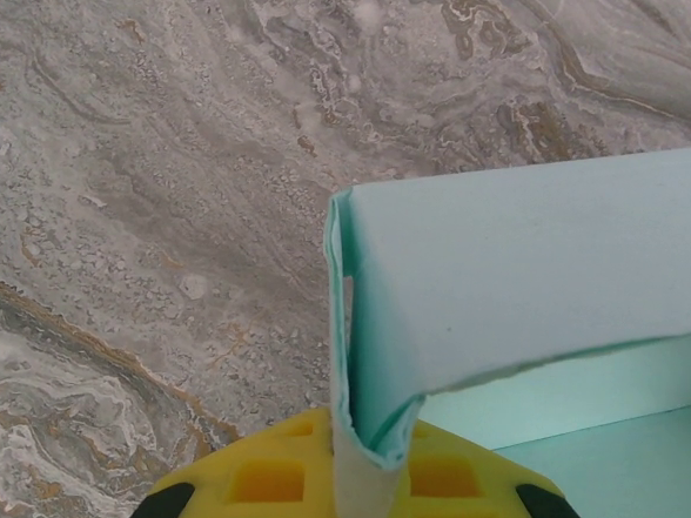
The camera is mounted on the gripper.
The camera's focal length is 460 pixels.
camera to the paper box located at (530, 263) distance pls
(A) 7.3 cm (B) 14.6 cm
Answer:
(A)
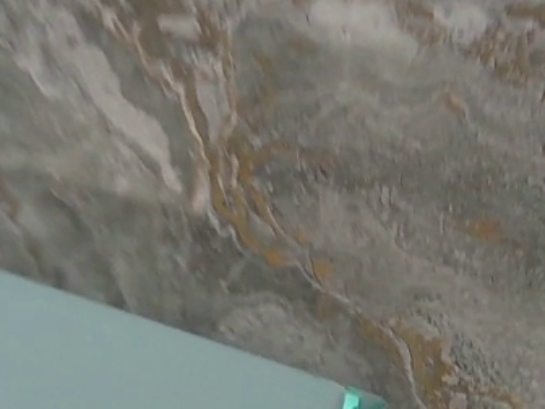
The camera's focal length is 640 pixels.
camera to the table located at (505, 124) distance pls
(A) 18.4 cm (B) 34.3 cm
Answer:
(A)
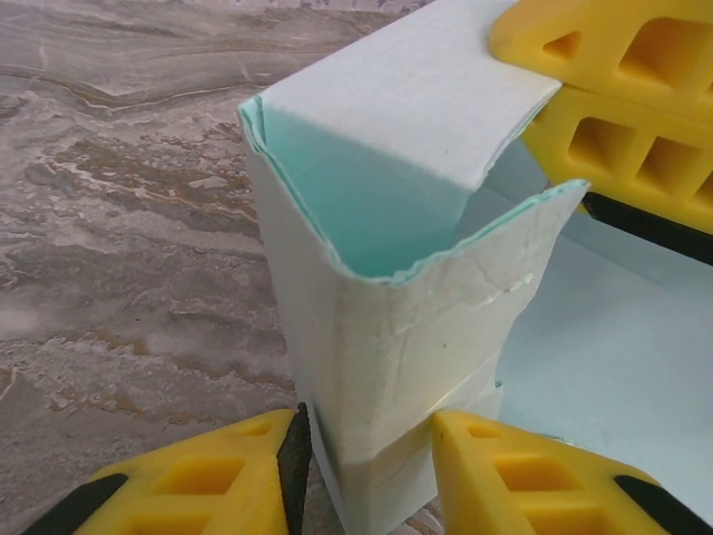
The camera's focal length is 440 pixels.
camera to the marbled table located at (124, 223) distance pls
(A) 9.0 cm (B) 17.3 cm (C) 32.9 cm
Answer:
(B)
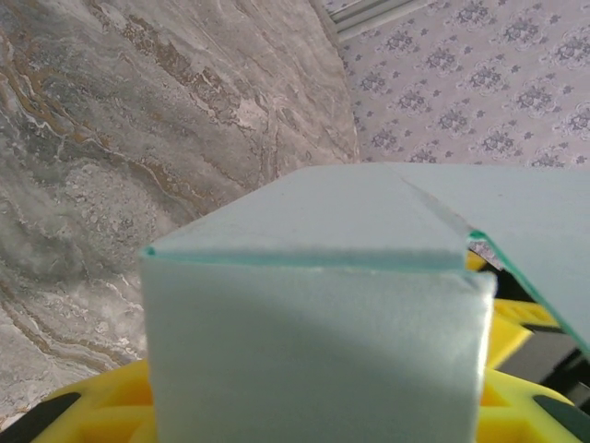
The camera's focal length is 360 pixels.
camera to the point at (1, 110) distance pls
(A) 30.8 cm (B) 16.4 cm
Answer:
(B)
